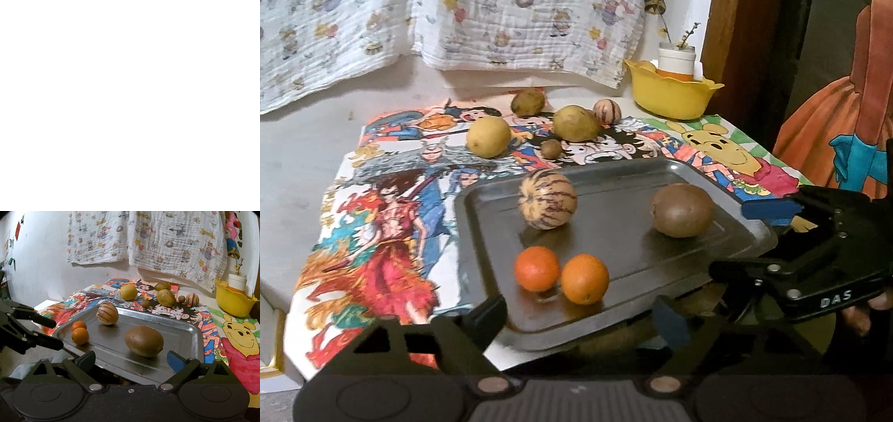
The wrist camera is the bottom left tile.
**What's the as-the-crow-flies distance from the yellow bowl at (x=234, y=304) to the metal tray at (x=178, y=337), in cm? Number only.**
28.1

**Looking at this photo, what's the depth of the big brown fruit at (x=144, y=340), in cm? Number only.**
17.7

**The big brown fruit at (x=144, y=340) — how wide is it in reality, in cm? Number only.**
6.4

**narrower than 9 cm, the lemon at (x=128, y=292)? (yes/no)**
Yes.

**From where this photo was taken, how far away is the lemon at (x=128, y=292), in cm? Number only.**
39.9

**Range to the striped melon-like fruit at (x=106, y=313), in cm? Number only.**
26.6

